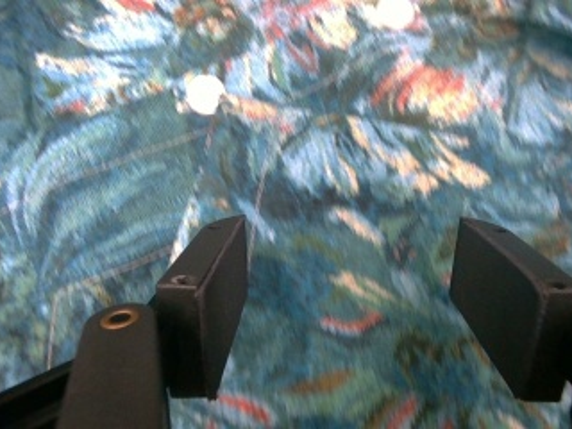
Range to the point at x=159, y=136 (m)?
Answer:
0.13 meters, roughly.
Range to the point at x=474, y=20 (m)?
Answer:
0.13 meters, roughly.
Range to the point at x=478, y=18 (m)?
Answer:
0.13 meters, roughly.
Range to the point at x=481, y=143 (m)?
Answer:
0.12 meters, roughly.
